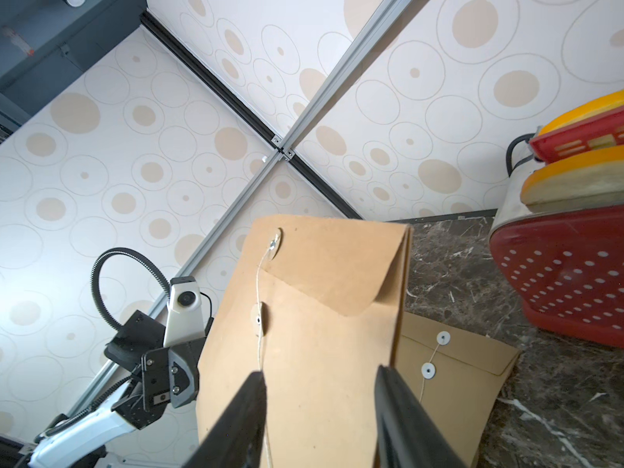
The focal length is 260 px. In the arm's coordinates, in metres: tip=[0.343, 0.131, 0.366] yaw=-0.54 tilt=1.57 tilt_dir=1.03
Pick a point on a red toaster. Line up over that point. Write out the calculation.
Red toaster: at (605, 275)
Where the gripper would land: (361, 408)
Gap right in the image ≈ 0.145 m
Gap up in the image ≈ 0.136 m
Image right, in the arm's axes = (cos(yaw), sin(yaw)) = (cos(-0.54), sin(-0.54)) = (0.858, -0.514)
Image up, in the arm's axes = (-sin(yaw), cos(yaw)) = (0.514, 0.858)
Move = gap right × image right + gap up × image up = 0.145 × (0.858, -0.514) + 0.136 × (0.514, 0.858) = (0.194, 0.042) m
Target = tip + move = (0.343, 0.131) + (0.194, 0.042) = (0.537, 0.173) m
Length of the move = √(0.194² + 0.042²) = 0.198 m
Lined up before the move (within 0.02 m)? 0.198 ≥ 0.02, so no
